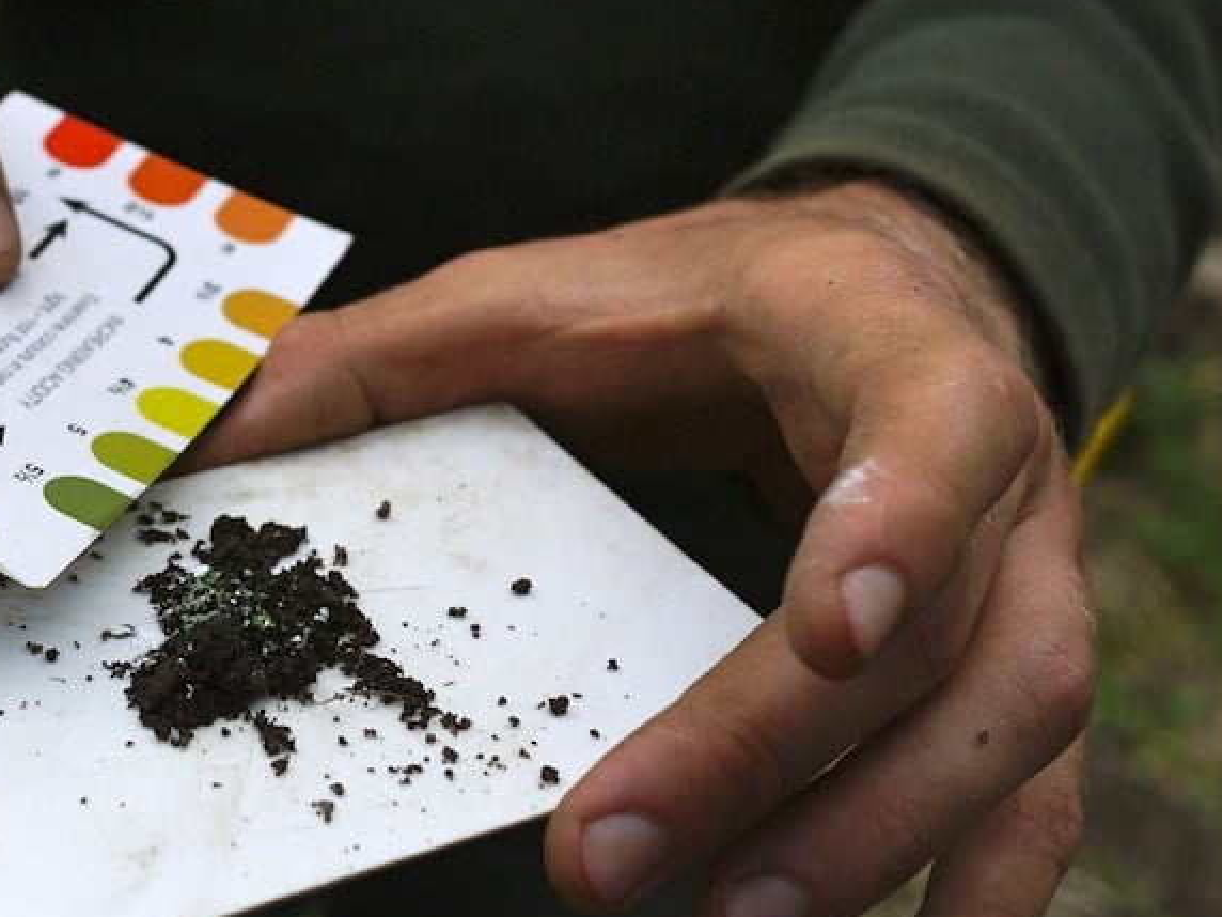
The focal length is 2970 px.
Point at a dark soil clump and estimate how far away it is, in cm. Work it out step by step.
Location: (257, 640)
Opposite edges: (112, 665), (462, 723)
Apparent size = √((462 - 112)² + (723 - 665)²) = 355 px
Actual size ≈ 5.6 cm
Depth = focal length × actual size / apparent size = 2970 × 5.6 / 355 = 46.9 cm
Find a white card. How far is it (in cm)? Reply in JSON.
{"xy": [212, 811], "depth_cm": 43.8}
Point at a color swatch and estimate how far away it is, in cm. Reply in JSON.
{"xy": [16, 355], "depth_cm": 49.9}
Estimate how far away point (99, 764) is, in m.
0.443
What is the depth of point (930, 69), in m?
0.508
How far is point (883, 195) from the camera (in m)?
0.499
